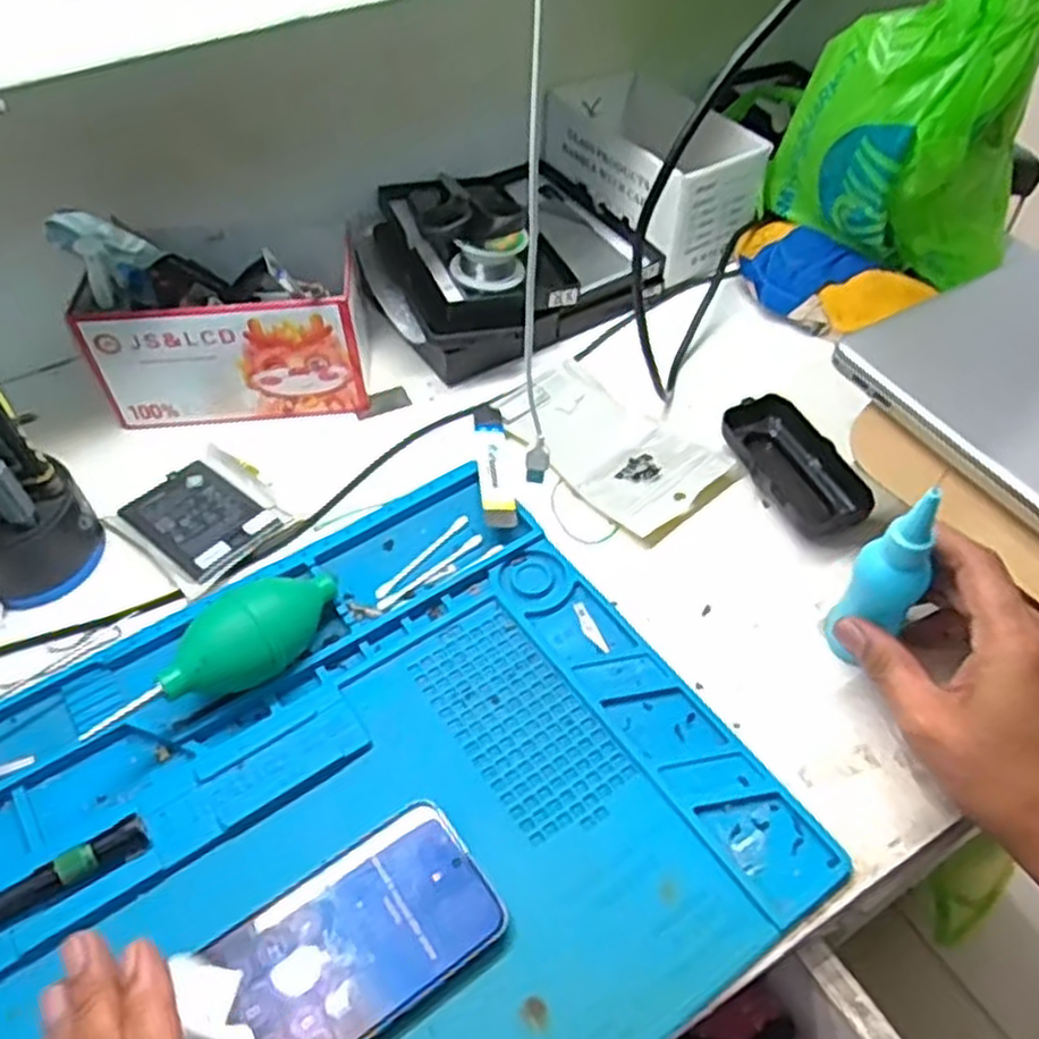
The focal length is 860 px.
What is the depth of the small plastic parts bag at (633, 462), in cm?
58.0
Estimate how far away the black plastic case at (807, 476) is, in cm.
55.5
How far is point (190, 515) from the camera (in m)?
0.542
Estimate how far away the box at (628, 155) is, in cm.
71.7
